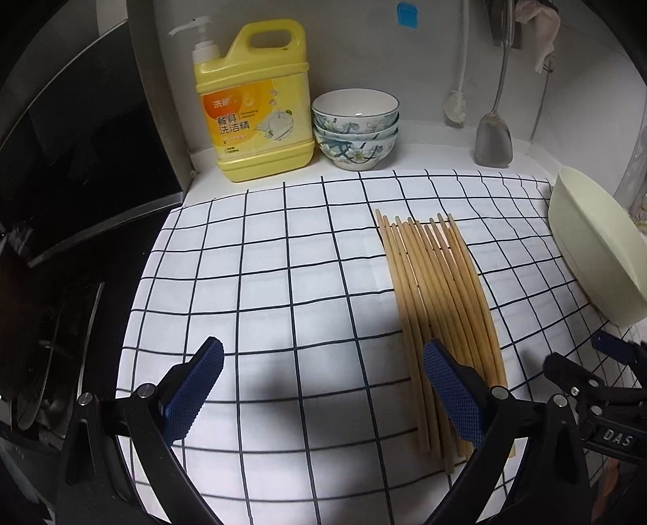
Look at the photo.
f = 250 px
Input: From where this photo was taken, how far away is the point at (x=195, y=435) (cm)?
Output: Approx. 13.6 centimeters.
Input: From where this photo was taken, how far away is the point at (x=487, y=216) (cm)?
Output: Approx. 26.4 centimeters.
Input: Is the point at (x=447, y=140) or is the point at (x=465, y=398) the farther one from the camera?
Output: The point at (x=447, y=140).
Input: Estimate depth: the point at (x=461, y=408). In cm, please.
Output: Approx. 6.7 centimeters.
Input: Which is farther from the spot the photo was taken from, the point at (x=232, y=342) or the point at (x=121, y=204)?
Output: The point at (x=121, y=204).
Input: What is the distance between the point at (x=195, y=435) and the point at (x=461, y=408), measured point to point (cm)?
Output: Approx. 17.6 centimeters.
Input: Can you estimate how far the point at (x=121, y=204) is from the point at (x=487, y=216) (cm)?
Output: Approx. 54.5 centimeters.
